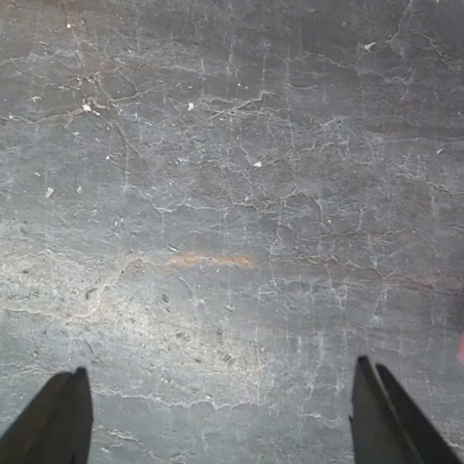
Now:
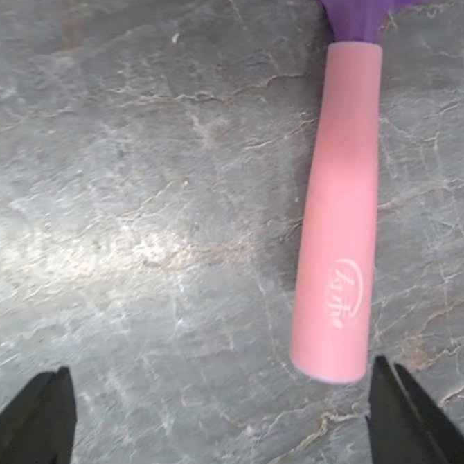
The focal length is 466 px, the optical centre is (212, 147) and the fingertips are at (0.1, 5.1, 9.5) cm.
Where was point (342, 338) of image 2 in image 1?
out of view
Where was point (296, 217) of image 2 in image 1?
out of view
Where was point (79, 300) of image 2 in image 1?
[324, 274]
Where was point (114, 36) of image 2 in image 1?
[408, 137]
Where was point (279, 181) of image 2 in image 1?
out of view
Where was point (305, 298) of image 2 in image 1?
out of view
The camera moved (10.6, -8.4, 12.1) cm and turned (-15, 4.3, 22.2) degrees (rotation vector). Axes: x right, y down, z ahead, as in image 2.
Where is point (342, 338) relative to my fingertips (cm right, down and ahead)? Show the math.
In image 1: out of view, so can't triangulate
Depth ≈ 14.7 cm
Right of the camera ≈ 4.1 cm
Down from the camera ≈ 5.6 cm
Offset = (right, down, depth) − fingertips = (4.1, 5.6, 14.7) − (0.1, 5.1, 9.5) = (4.0, 0.5, 5.2) cm
Between the fingers? no
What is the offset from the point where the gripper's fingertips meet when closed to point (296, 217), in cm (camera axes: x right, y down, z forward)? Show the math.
In image 1: out of view, so can't triangulate
Depth ≈ 17.8 cm
Right of the camera ≈ 3.2 cm
Down from the camera ≈ 2.5 cm
Offset = (right, down, depth) − fingertips = (3.2, 2.5, 17.8) − (0.1, 5.1, 9.5) = (3.1, -2.6, 8.3) cm
Between the fingers? no
